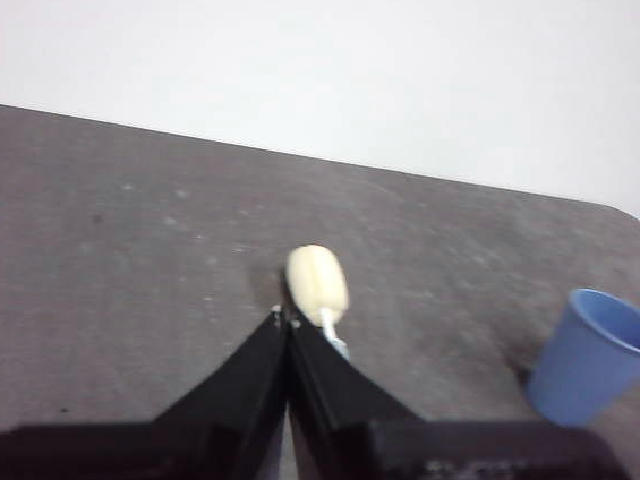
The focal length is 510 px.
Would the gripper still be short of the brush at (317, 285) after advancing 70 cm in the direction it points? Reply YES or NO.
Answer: NO
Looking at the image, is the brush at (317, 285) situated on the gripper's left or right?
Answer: right
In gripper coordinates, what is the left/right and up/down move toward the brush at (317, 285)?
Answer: right: 3.0 cm, down: 15.4 cm
